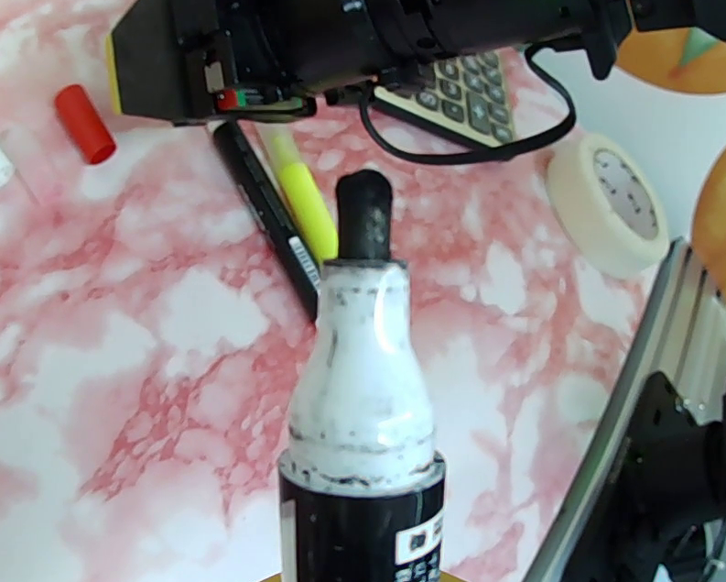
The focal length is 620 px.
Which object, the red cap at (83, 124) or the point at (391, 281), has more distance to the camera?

The red cap at (83, 124) sits farther back.

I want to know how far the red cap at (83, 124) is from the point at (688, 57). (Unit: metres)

Roughly 0.503 m.

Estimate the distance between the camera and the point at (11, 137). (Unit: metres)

Looks like 0.234 m.

